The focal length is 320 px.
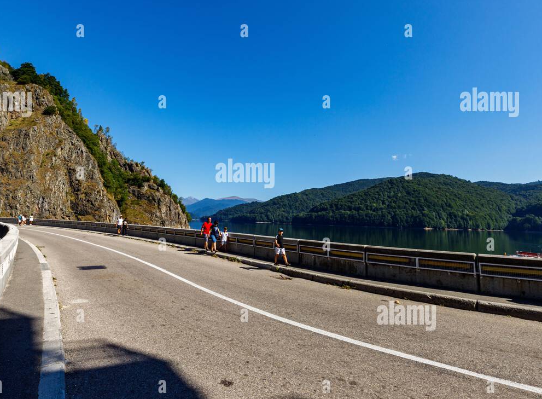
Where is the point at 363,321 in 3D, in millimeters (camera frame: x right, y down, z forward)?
(1766, 2360, 6367)

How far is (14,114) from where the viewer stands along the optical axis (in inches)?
2654

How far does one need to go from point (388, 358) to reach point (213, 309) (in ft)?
11.5

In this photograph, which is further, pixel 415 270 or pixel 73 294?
pixel 415 270

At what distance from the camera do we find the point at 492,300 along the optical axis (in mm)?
7921

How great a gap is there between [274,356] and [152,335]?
2.01m

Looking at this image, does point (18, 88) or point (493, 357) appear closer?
point (493, 357)

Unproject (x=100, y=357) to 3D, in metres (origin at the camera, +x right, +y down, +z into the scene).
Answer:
(-2.28, 2.11, 4.08)

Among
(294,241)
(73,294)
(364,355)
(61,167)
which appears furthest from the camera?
(61,167)

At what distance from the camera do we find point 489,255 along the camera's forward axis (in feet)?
29.1

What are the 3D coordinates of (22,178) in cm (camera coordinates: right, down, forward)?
(-4985, -426, 5969)

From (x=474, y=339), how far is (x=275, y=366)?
3.64 metres

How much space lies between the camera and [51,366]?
3627 mm

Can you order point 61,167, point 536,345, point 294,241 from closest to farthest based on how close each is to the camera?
point 536,345 < point 294,241 < point 61,167

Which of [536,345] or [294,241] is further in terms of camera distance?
[294,241]

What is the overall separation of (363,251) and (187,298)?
20.7 feet

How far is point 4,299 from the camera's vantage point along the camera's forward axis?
641 centimetres

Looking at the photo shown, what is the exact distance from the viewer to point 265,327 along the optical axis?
5.64 m

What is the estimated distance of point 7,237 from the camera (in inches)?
357

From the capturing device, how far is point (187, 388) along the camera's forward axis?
338cm

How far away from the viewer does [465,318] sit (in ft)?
22.7

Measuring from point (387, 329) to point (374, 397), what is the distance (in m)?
2.63

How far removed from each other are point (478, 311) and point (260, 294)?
498 cm
